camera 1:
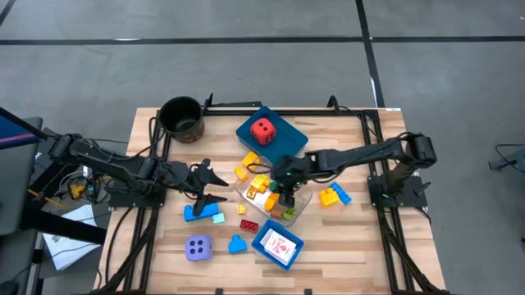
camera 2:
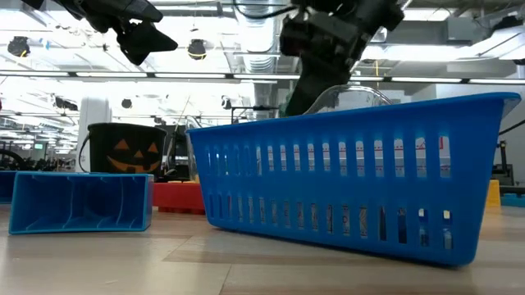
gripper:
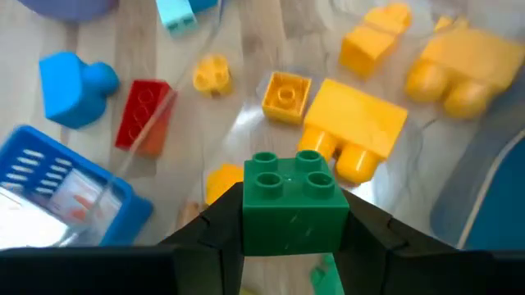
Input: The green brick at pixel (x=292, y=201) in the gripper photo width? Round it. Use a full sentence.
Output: To grasp the green brick at pixel (x=292, y=201) in the gripper photo, the gripper must open about 3 cm.
